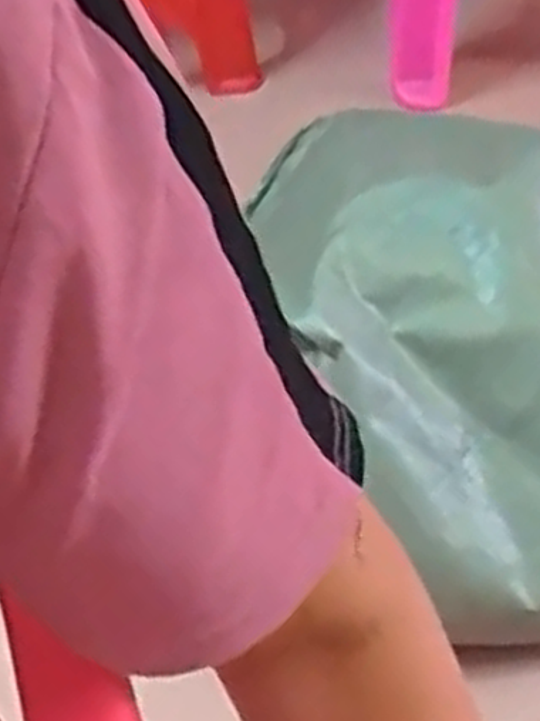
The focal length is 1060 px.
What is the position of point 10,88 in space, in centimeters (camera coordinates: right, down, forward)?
(-4.1, -4.3, 17.2)

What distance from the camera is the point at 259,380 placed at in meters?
0.24

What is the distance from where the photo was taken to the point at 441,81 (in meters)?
1.37

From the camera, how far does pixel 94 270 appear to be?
18.7cm

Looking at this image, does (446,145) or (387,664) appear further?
(446,145)

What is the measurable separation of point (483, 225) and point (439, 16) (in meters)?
0.60

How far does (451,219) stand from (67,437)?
0.69 m

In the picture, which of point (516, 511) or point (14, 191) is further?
point (516, 511)

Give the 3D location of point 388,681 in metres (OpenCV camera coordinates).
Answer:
(0.040, 0.108, 0.353)

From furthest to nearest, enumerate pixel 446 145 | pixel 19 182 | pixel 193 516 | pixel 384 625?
1. pixel 446 145
2. pixel 384 625
3. pixel 193 516
4. pixel 19 182

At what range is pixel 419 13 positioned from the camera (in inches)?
53.03

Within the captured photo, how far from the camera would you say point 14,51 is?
0.565ft

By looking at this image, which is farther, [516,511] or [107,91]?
[516,511]

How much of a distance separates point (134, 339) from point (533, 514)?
2.185 ft

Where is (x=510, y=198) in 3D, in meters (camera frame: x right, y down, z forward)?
(0.196, -0.132, 0.844)

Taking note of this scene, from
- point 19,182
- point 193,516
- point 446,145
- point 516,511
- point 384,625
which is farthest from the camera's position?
point 446,145

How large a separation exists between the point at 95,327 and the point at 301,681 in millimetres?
209

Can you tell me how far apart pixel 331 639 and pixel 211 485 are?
0.13m

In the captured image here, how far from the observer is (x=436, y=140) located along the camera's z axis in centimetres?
91.4

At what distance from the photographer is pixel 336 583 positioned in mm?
354

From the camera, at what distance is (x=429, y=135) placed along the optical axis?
91.9cm

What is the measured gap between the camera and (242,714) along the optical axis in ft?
1.30

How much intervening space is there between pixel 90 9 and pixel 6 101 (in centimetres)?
2.6
